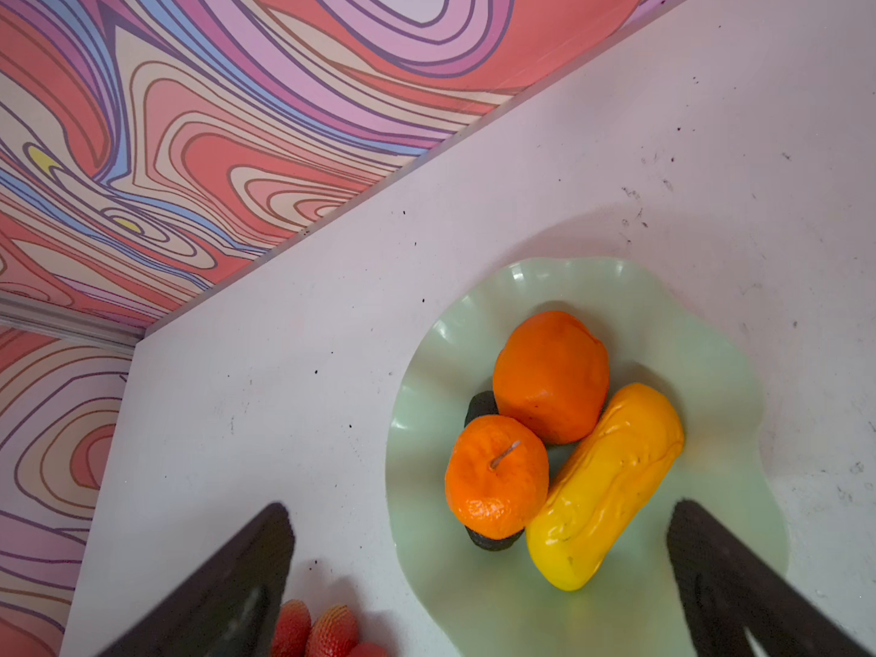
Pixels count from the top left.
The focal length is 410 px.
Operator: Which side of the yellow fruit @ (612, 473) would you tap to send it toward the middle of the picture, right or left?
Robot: right
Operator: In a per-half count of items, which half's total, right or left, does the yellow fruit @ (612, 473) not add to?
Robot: left
